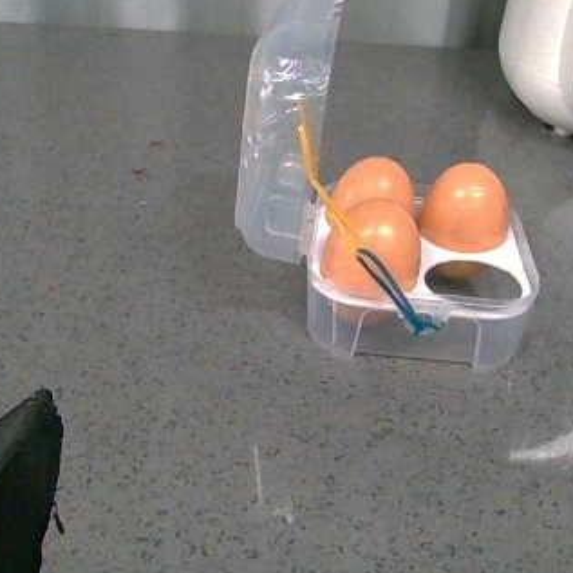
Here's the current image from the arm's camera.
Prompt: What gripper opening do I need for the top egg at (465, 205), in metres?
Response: 0.039 m

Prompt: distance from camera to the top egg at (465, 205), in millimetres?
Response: 330 mm

